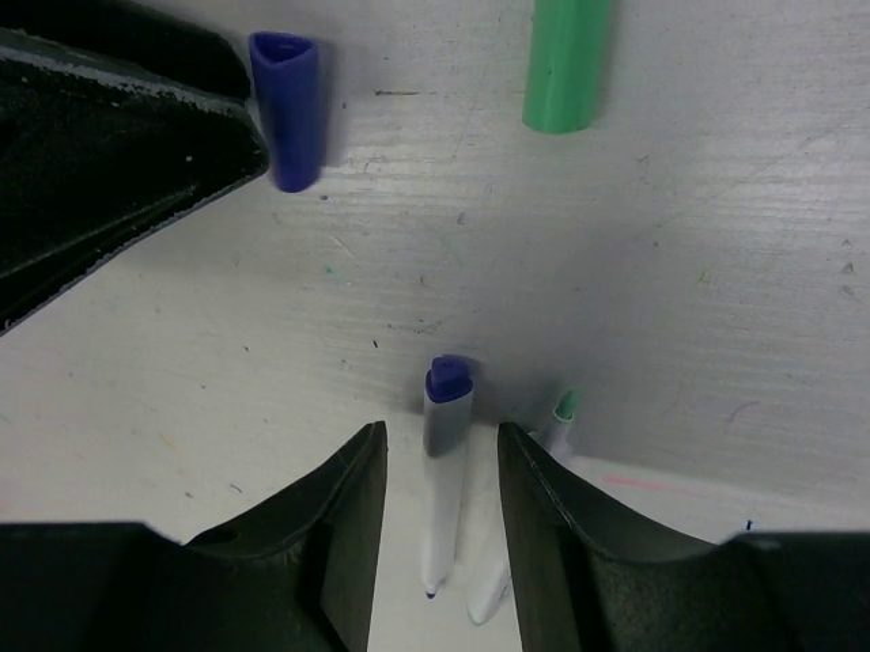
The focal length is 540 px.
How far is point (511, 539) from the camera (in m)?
0.12
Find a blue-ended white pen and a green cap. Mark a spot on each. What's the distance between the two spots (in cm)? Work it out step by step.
Blue-ended white pen: pixel (449, 379), depth ≈ 13.9 cm
Green cap: pixel (568, 30), depth ≈ 8.8 cm
Offset in the image plane ≈ 6.5 cm
Depth offset = 13.9 - 8.8 = 5.1 cm
Distance = sqrt(offset in the image plane^2 + depth offset^2) = sqrt(6.5^2 + 5.1^2) = 8.3 cm
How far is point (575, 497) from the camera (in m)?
0.09
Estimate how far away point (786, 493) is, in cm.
13.5
